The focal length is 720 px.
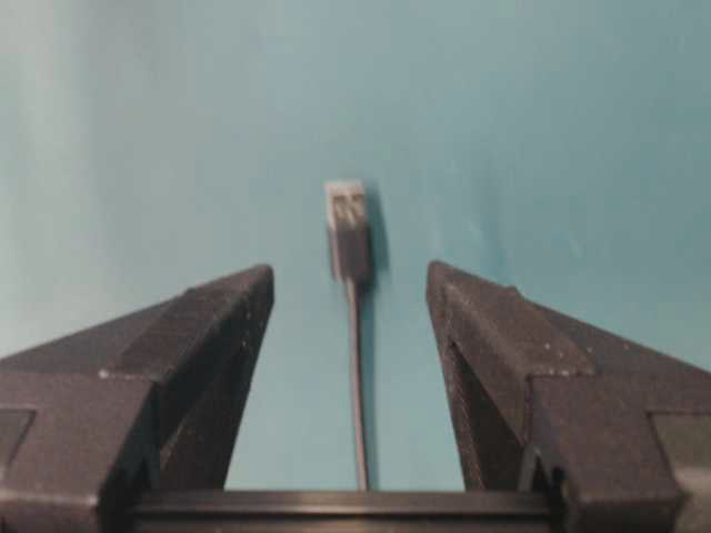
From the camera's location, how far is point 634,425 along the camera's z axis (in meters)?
0.078

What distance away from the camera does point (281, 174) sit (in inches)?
9.57

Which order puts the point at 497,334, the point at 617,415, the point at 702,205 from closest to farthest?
the point at 617,415
the point at 497,334
the point at 702,205

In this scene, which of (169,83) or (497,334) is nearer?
(497,334)

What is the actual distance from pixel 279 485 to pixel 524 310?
15.0 centimetres

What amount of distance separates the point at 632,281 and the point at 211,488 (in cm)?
15.2

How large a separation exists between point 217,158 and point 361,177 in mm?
51

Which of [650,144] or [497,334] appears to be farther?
[650,144]

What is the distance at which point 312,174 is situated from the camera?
24.1 cm

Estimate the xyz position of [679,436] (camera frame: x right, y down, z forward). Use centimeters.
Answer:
(3.5, 1.7, 7.7)

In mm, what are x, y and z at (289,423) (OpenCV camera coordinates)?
(-21, 49, 239)

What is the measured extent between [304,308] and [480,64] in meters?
0.098

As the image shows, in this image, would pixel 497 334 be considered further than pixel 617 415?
Yes

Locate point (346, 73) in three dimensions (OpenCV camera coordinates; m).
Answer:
(-0.002, -0.068, 0.241)

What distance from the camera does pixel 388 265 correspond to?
0.235m

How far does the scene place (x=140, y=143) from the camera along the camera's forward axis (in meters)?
0.252

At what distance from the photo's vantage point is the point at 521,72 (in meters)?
0.232

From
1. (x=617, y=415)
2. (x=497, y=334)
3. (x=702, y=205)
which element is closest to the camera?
(x=617, y=415)

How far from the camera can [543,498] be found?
0.277 feet

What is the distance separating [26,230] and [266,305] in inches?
5.51

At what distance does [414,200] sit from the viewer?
9.25 inches

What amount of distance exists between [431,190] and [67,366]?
0.161 metres

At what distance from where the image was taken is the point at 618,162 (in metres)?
0.225
